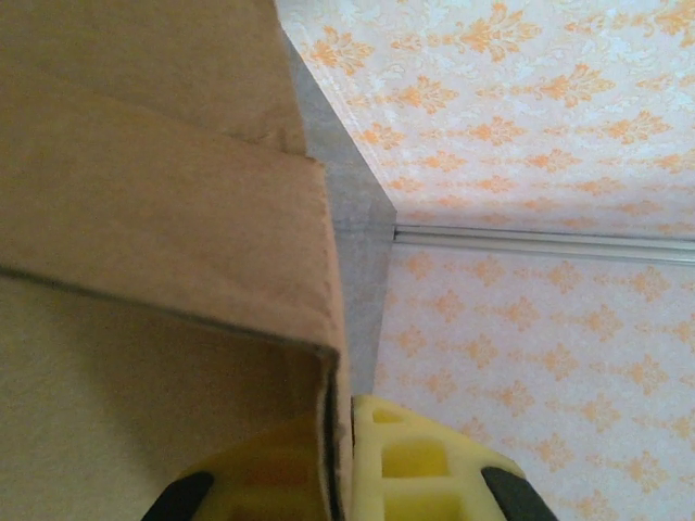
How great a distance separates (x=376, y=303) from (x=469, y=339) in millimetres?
208

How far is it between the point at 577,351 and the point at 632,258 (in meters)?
0.172

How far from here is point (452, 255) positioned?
0.788 m

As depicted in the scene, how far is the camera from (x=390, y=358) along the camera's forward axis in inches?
30.71

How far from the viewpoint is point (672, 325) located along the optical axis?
651 mm

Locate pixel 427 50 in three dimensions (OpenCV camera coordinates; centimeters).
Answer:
(6.7, -16.7, 33.6)

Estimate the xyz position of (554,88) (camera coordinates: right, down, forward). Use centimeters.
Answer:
(18.0, -14.7, 36.0)

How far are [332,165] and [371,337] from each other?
0.297m

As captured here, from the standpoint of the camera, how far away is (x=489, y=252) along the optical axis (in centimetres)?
76.7

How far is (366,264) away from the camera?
0.592 metres

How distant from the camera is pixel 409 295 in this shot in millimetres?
796

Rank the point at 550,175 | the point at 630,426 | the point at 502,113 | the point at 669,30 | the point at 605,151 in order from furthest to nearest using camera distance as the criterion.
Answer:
the point at 630,426 > the point at 550,175 > the point at 605,151 > the point at 502,113 > the point at 669,30

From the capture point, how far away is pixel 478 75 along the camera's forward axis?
0.357 m

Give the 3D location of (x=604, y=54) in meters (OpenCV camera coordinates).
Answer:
(0.194, -0.153, 0.314)

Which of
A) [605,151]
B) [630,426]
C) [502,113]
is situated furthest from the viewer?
[630,426]

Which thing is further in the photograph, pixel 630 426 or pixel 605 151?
pixel 630 426

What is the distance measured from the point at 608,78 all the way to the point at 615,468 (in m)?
0.578

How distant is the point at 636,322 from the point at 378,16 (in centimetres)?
62.9

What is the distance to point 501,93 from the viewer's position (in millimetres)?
378

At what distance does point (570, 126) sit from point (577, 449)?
508 millimetres

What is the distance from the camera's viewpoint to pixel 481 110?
40.7cm

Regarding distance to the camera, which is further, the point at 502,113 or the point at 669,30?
the point at 502,113

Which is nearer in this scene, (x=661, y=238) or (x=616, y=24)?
(x=616, y=24)
